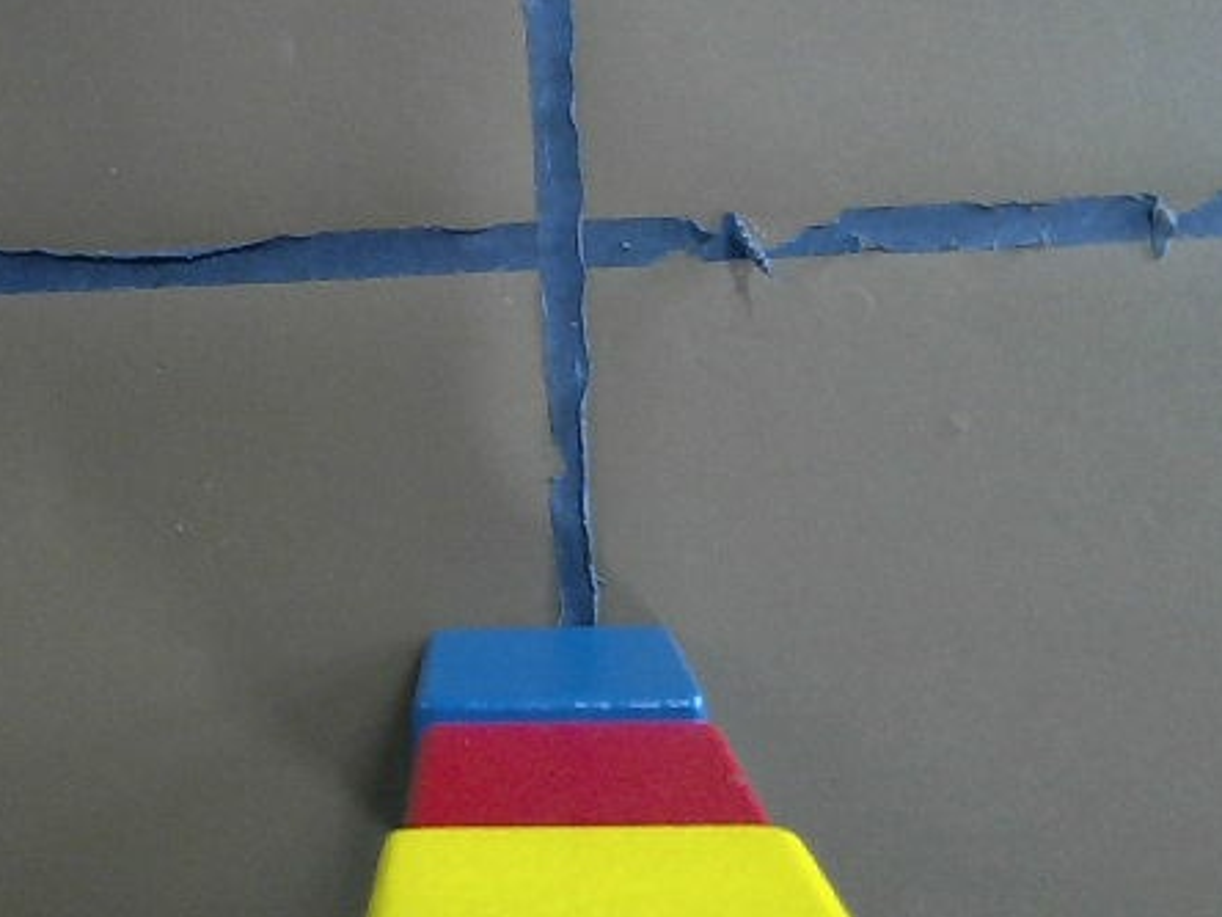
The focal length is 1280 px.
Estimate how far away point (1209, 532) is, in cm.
26.8
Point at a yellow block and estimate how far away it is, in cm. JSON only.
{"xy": [463, 893], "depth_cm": 13.9}
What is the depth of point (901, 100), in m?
0.267
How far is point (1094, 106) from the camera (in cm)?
26.8
